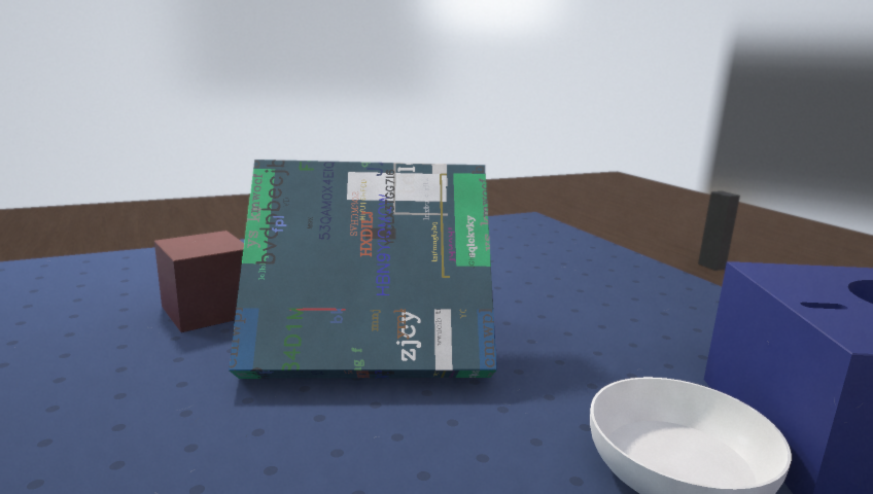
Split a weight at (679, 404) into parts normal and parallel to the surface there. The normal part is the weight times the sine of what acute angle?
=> 25°
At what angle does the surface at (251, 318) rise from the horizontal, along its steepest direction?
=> 49°
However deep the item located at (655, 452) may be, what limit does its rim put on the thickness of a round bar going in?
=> 3.1 inches
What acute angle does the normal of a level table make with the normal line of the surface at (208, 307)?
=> 90°
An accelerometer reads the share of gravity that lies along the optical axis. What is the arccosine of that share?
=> 72°
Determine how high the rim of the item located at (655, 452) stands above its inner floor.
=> 0.8 inches
